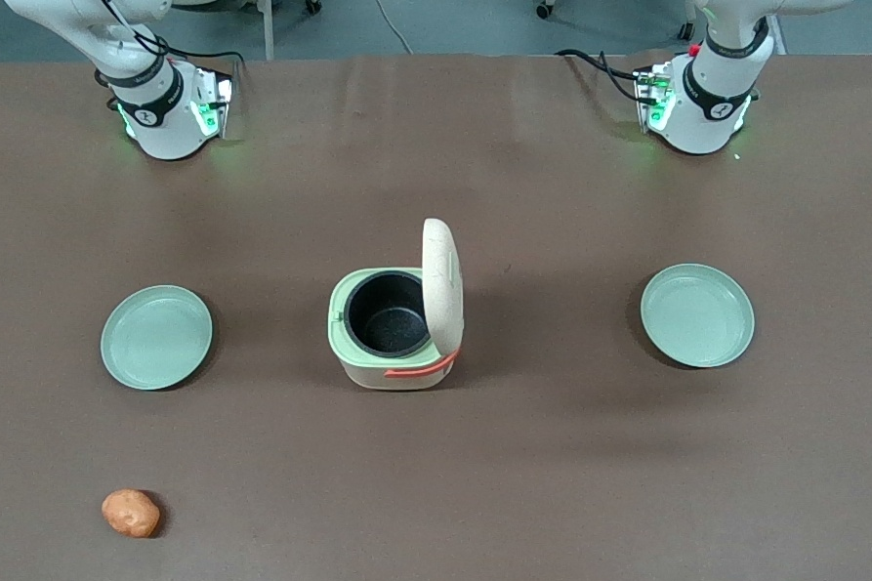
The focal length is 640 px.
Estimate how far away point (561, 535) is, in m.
1.023
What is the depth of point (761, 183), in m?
1.250
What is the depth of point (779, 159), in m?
1.271
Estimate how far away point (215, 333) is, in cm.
115.5
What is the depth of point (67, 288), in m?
1.197
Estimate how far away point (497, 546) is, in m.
1.019
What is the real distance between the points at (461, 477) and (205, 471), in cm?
42.6
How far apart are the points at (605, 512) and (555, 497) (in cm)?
8.3
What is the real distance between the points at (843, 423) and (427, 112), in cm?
95.4
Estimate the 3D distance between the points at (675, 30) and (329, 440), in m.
2.200
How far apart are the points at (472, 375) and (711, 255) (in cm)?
50.5
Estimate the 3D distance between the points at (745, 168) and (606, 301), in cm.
40.4
